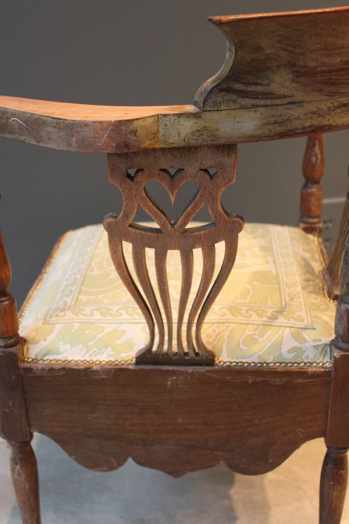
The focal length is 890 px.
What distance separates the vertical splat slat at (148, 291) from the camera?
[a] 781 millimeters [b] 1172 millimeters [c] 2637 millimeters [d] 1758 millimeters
[b]
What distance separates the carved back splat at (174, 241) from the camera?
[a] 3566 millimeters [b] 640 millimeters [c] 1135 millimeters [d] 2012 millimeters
[c]
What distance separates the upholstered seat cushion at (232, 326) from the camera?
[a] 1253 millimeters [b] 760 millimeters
[a]
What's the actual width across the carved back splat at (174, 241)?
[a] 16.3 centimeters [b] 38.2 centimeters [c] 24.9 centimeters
[a]
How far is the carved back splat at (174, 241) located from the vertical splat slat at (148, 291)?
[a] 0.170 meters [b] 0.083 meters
[b]
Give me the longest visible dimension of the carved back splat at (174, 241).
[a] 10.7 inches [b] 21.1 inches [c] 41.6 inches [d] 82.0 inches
[a]
